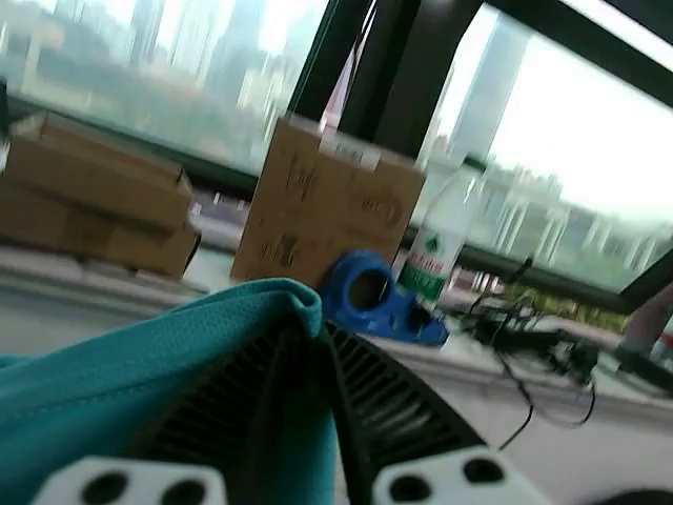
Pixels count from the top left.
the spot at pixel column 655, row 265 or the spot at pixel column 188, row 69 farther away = spot at pixel column 655, row 265
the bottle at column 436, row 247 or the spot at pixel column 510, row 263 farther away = spot at pixel column 510, row 263
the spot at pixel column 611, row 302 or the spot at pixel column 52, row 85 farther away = spot at pixel column 611, row 302
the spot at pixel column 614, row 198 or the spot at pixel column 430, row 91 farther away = spot at pixel column 614, row 198
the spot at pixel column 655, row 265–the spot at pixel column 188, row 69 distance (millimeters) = 995
